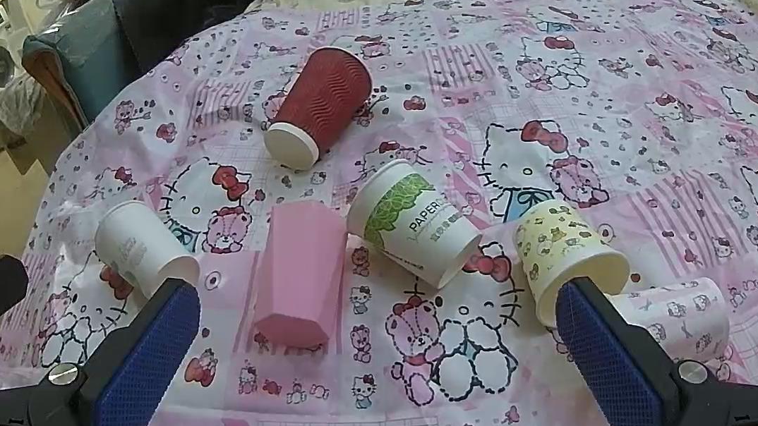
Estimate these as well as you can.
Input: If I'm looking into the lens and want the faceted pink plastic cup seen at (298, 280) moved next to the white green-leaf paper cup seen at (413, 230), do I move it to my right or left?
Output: left
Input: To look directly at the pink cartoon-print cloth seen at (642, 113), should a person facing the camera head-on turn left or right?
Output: left
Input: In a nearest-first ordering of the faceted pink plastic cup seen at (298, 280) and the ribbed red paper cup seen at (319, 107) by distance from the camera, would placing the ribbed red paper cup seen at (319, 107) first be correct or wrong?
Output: wrong
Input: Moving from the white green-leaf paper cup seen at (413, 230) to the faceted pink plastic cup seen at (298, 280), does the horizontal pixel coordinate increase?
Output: no
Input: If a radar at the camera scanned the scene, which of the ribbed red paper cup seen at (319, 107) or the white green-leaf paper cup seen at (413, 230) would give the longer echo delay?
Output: the ribbed red paper cup
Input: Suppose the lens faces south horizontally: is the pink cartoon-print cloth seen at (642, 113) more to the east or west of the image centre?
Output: west
